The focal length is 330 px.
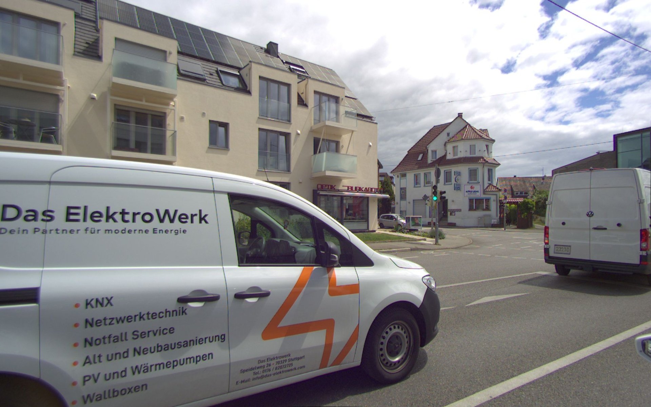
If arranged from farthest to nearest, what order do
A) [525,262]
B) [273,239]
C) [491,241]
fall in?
[491,241]
[525,262]
[273,239]

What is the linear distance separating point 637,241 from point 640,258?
0.34 m

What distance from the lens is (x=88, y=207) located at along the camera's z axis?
190cm

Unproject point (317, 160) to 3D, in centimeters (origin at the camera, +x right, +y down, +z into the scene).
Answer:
(-64, -253, 1951)

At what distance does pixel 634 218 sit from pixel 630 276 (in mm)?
2237

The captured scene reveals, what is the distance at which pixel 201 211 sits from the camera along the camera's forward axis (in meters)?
2.24

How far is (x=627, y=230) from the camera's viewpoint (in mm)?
6866

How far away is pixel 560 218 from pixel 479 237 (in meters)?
14.6

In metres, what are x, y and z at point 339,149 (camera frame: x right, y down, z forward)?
(0.76, -3.49, 21.48)

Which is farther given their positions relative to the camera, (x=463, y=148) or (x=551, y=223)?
(x=463, y=148)

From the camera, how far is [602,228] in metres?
7.15

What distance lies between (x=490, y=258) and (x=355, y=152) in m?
12.4

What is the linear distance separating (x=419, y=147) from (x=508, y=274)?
133ft

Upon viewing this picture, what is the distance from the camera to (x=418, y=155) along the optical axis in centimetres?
4836

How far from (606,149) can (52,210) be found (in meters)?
48.0

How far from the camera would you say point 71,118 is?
43.6 ft

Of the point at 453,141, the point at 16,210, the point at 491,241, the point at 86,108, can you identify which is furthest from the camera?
the point at 453,141

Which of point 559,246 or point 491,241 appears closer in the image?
point 559,246

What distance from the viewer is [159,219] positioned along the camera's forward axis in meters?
2.07

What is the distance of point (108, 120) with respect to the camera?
14.1 metres

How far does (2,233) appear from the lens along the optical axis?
168cm

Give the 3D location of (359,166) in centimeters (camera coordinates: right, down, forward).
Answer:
(212, -257, 2244)

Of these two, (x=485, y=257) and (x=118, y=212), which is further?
(x=485, y=257)
